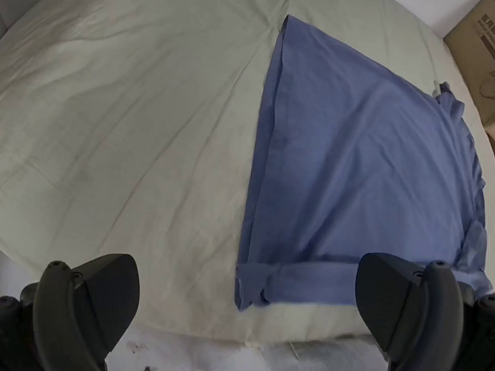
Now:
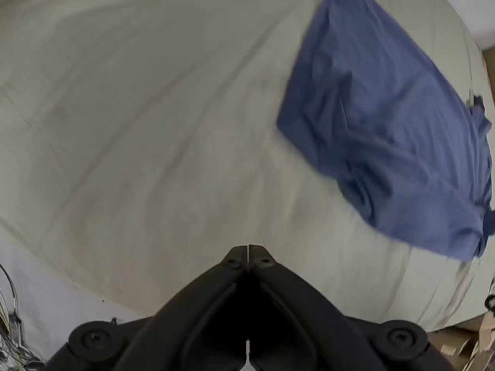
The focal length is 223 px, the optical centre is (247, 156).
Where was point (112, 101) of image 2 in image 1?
[126, 163]
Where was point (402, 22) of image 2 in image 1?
[352, 41]
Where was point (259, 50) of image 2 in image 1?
[230, 103]
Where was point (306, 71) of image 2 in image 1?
[271, 112]
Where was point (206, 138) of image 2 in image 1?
[202, 180]
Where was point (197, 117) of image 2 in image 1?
[193, 165]
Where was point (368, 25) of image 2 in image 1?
[320, 56]
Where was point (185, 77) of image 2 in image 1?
[178, 136]
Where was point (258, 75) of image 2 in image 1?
[233, 124]
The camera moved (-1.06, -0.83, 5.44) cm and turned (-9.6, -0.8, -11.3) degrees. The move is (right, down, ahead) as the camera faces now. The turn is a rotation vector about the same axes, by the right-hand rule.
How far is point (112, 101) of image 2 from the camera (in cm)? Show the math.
Match in image 1: (126, 163)
Lens distortion: too large to triangulate
Depth ≈ 15.7 cm
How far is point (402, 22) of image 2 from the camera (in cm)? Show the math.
Match in image 1: (352, 41)
Lens distortion: too large to triangulate
Depth ≈ 29.7 cm
